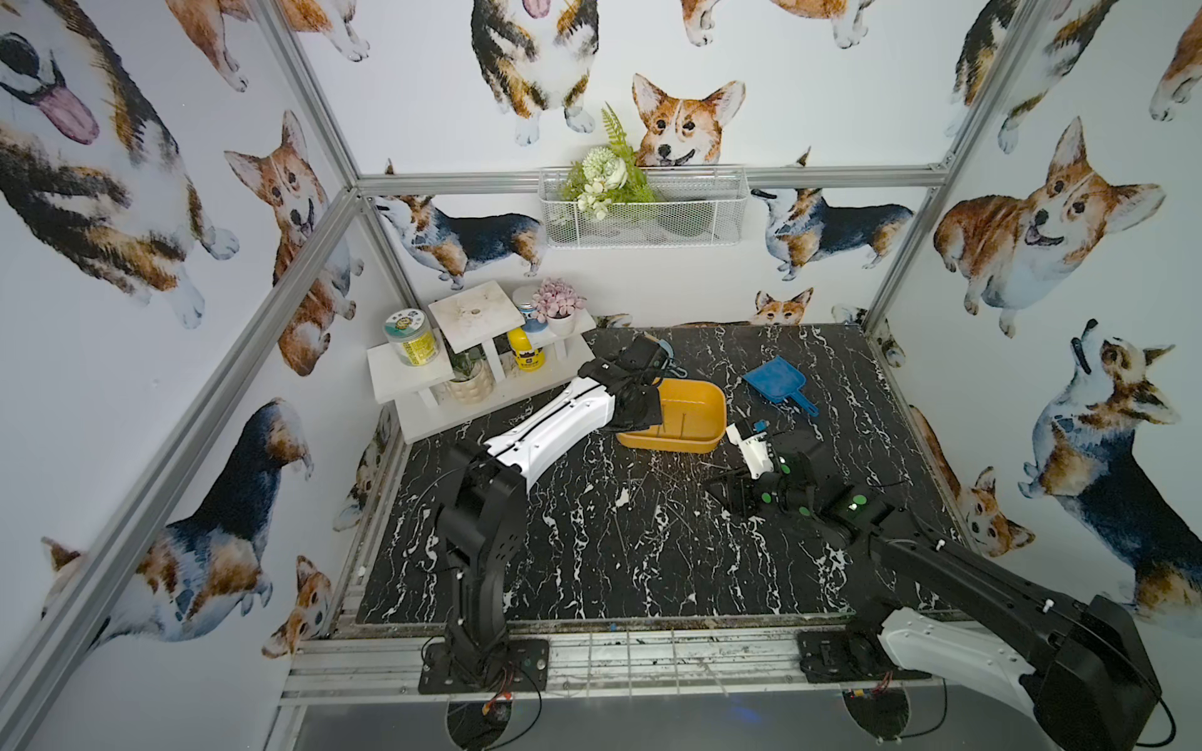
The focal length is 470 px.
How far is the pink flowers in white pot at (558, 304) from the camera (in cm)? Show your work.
Opposite edges: (544, 323), (571, 286)
Actual size ~ 9.4 cm
Size in the image = sqrt((571 - 544)**2 + (323 - 286)**2) = 46 px
Distance from the camera = focal length * actual size / size in the image = 470 * 9.4 / 46 = 96.0 cm
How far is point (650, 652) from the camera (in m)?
0.770
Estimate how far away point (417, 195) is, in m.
0.982
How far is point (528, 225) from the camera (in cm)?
103.9
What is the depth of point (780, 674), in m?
0.746
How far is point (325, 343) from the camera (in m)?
0.852
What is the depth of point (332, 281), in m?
0.877
